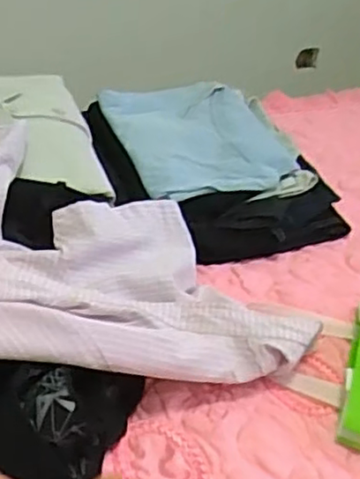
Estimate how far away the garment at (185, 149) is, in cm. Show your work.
Edges: (97, 98), (298, 168)
Actual span ≈ 30.8 cm
Apparent span = sqrt((298 - 97)^2 + (168 - 98)^2) = 213 px
Focal length ≈ 660 px
Distance = focal length * actual span / apparent span = 660 * 30.8 / 213 = 95.4 cm
